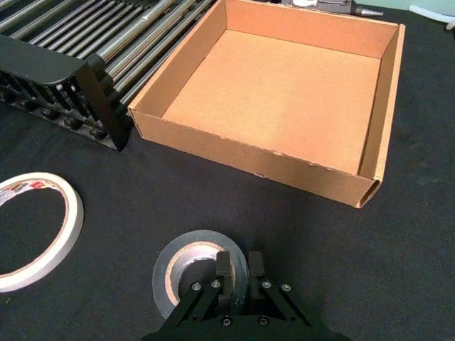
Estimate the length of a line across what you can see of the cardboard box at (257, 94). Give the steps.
Real span ≈ 20.2 cm
Edges: (153, 76), (391, 118)
Span in pixels = √((391 − 153)² + (118 − 76)²) = 242 px
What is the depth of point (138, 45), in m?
0.237
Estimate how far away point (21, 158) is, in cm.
25.9
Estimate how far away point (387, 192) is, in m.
0.220
